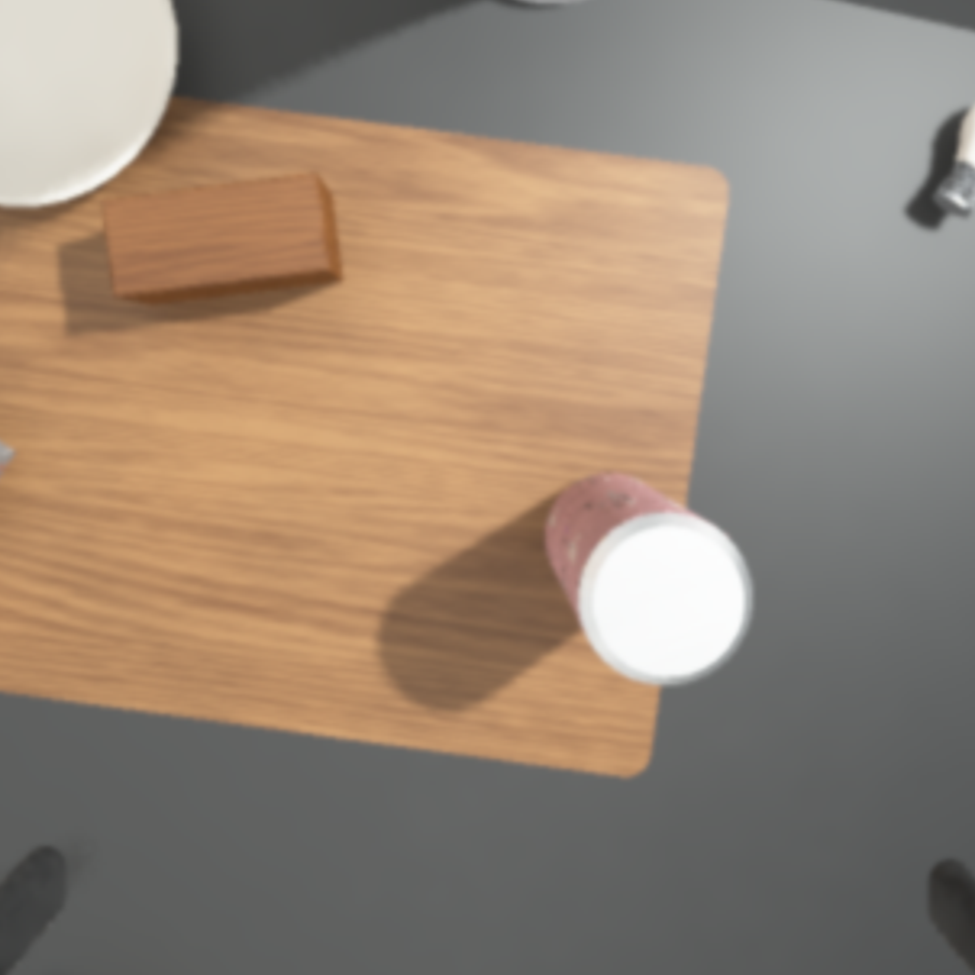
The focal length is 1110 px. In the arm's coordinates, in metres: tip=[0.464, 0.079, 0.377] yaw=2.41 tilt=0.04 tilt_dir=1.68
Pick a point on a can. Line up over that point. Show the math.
Can: at (647, 579)
Going straight down, the gripper lands at: (464, 517)
Error right in the image: about 0.054 m
Error up in the image: about -0.001 m
Image right, in the arm's axes = (cos(yaw), sin(yaw)) = (cos(2.41), sin(2.41)) = (-0.744, 0.668)
Image up, in the arm's axes = (-sin(yaw), cos(yaw)) = (-0.668, -0.744)
Move = error right * image right + error up * image up = 0.054 * (-0.744, 0.668) + (-0.001) * (-0.668, -0.744) = (-0.040, 0.037) m
New position = tip + move = (0.464, 0.079) + (-0.040, 0.037) = (0.424, 0.116) m
Length of the move = sqrt((-0.040)^2 + 0.037^2) = 0.054 m
Already lined up (within 0.02 m)? 0.054 >= 0.02, so no
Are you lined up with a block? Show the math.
Block: at (221, 240)
Going straight down, the gripper lands at: (464, 517)
Error right in the image: about -0.091 m
Error up in the image: about 0.110 m
Image right, in the arm's axes = (cos(yaw), sin(yaw)) = (cos(2.41), sin(2.41)) = (-0.744, 0.668)
Image up, in the arm's axes = (-sin(yaw), cos(yaw)) = (-0.668, -0.744)
Move = error right * image right + error up * image up = -0.091 * (-0.744, 0.668) + 0.110 * (-0.668, -0.744) = (-0.006, -0.143) m
New position = tip + move = (0.464, 0.079) + (-0.006, -0.143) = (0.458, -0.064) m
Length of the move = sqrt((-0.006)^2 + (-0.143)^2) = 0.143 m
Lined up (within 0.02 m)? 0.143 >= 0.02, so no
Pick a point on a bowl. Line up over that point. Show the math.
Bowl: at (17, 46)
Going straight down, the gripper lands at: (464, 517)
Error right in the image: about -0.187 m
Error up in the image: about 0.198 m
Image right, in the arm's axes = (cos(yaw), sin(yaw)) = (cos(2.41), sin(2.41)) = (-0.744, 0.668)
Image up, in the arm's axes = (-sin(yaw), cos(yaw)) = (-0.668, -0.744)
Move = error right * image right + error up * image up = -0.187 * (-0.744, 0.668) + 0.198 * (-0.668, -0.744) = (0.007, -0.272) m
New position = tip + move = (0.464, 0.079) + (0.007, -0.272) = (0.471, -0.193) m
Length of the move = sqrt(0.007^2 + (-0.272)^2) = 0.272 m
Already lined up (within 0.02 m)? 0.272 >= 0.02, so no
